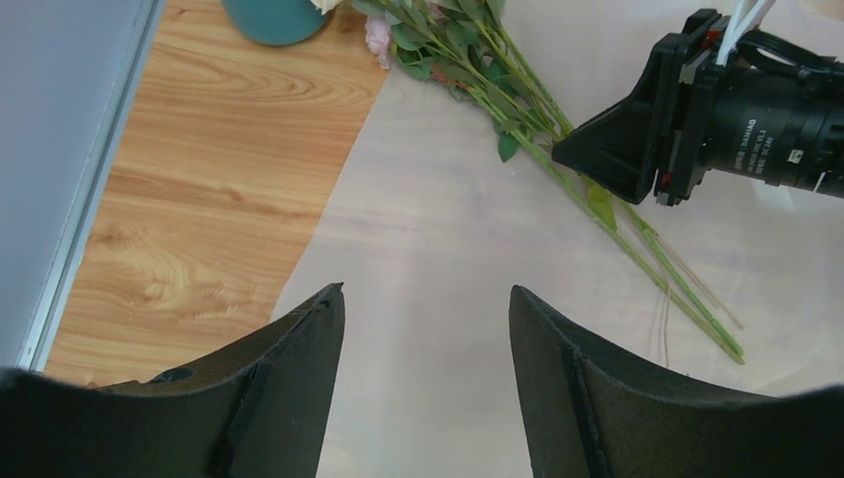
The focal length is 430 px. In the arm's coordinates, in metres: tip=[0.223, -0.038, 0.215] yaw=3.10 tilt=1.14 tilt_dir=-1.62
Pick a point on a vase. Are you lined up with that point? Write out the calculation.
Vase: at (277, 22)
Where the gripper would land, going straight down: (421, 327)
Offset right in the image ≈ -0.131 m
Offset up in the image ≈ 0.259 m
Image right, in the arm's axes = (cos(yaw), sin(yaw)) = (cos(3.10), sin(3.10)) = (-0.999, 0.042)
Image up, in the arm's axes = (-sin(yaw), cos(yaw)) = (-0.042, -0.999)
Move = offset right × image right + offset up × image up = -0.131 × (-0.999, 0.042) + 0.259 × (-0.042, -0.999) = (0.120, -0.264) m
Goal = tip + move = (0.223, -0.038) + (0.120, -0.264) = (0.343, -0.302) m
Length of the move = √(0.120² + (-0.264)²) = 0.290 m
Lined up (within 0.02 m)? 0.290 ≥ 0.02, so no
